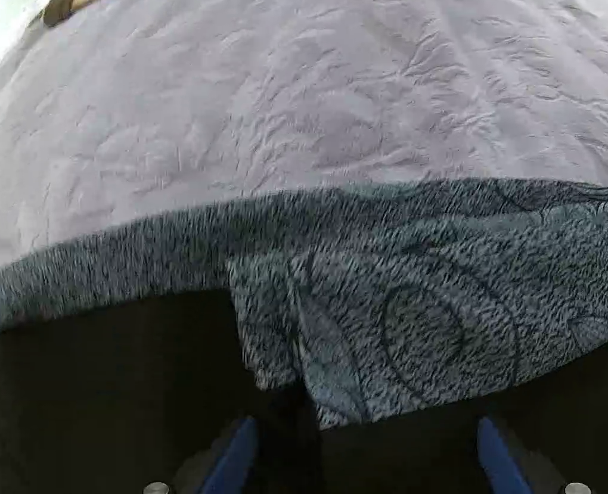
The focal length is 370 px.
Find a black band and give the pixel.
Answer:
[65,421]

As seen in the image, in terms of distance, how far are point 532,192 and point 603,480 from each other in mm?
123

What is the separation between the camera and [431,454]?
4.07 inches

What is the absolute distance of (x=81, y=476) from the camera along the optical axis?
0.113 meters

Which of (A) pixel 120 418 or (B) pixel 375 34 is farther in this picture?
(B) pixel 375 34

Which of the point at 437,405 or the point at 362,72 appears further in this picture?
the point at 362,72

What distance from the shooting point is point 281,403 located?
0.382 feet

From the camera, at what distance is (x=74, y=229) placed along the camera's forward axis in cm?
13.9

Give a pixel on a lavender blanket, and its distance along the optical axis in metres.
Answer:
(363, 92), 0.152 metres

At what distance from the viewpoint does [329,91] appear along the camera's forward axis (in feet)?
0.505

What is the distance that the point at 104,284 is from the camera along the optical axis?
0.447ft

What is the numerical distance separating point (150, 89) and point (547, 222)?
194mm

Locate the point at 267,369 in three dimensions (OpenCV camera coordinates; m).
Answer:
(-0.012, 0.037, 0.108)

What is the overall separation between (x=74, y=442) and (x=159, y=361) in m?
0.061

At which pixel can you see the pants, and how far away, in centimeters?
(423, 295), 10.4 centimeters

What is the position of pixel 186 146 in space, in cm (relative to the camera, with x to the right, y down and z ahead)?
(-5.1, -4.4, 14.8)

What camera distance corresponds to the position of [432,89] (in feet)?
0.495

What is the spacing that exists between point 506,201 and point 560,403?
80 mm

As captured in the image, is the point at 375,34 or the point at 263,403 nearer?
the point at 263,403

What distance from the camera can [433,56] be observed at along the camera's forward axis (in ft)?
0.530
